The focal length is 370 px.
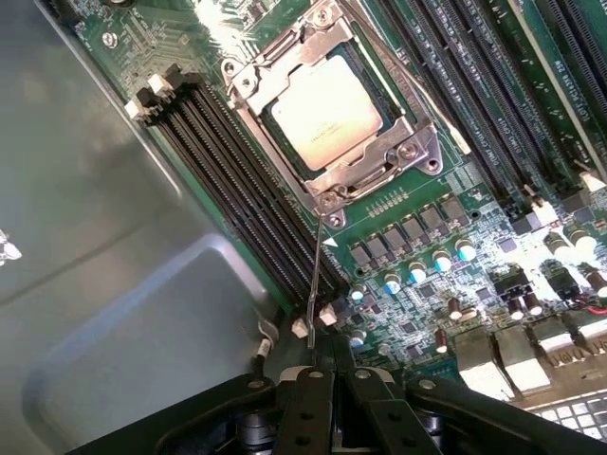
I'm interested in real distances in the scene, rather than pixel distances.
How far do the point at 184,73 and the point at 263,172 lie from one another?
0.214 feet

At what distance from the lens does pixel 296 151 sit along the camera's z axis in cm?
18.4

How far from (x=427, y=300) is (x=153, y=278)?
14.2 cm

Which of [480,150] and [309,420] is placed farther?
[480,150]

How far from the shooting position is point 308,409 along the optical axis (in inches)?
3.41

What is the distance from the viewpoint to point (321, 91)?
0.17 metres

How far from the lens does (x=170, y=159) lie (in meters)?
0.21

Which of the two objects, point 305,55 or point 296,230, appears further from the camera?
point 296,230

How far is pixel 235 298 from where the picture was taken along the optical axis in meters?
0.21

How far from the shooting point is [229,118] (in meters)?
0.20

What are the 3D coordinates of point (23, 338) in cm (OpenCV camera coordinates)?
(-8.7, 3.3, 11.5)

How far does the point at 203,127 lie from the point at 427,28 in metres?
0.12

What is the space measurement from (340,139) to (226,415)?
0.13m

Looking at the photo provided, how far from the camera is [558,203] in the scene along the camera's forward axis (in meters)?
0.16

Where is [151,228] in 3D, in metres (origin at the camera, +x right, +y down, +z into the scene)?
(-0.075, -0.001, 0.183)

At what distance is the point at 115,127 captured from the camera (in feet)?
0.64

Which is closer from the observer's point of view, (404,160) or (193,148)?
(404,160)

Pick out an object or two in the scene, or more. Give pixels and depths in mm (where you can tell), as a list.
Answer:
- cpu (324,111): 173 mm
- thin wire socket lever (315,285)
- green motherboard (474,203): 178 mm
